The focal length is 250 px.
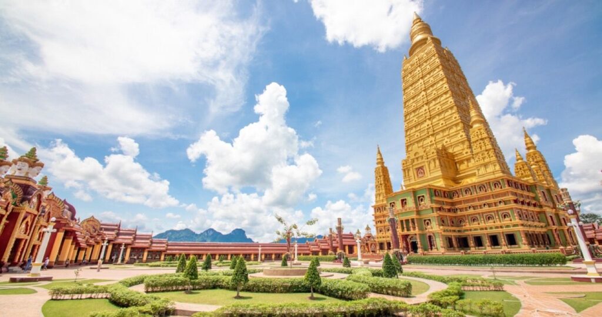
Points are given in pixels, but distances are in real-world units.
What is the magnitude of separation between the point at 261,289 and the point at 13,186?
23325 mm

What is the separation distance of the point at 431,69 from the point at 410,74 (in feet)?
20.4

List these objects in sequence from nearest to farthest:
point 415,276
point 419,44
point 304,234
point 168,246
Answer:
point 415,276 → point 304,234 → point 168,246 → point 419,44

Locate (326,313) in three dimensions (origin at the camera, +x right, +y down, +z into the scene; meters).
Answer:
(0.90, 5.46, 8.98)

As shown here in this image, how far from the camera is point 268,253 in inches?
2106

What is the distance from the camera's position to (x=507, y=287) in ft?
46.6

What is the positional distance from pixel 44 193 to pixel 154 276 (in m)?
19.0

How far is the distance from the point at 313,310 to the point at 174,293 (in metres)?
9.09

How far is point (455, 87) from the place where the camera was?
55781mm

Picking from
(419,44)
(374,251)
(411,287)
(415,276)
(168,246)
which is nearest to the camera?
(411,287)

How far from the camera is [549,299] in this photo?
10.7m

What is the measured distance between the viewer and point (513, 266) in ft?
84.4

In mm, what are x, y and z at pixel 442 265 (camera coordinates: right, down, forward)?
(16935, 12815, 30469)

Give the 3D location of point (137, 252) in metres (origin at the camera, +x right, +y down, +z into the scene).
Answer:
(-27.72, 15.82, 43.06)

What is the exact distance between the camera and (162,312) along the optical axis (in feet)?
30.7

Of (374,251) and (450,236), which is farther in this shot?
(374,251)

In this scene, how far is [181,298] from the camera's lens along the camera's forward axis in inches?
489

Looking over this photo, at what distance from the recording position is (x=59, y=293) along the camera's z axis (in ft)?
37.1

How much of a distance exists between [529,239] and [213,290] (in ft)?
140

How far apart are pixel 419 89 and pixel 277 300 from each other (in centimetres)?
5989

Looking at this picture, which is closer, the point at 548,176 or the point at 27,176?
the point at 27,176

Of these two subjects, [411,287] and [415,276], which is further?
[415,276]

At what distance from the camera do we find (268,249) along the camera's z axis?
5378 centimetres
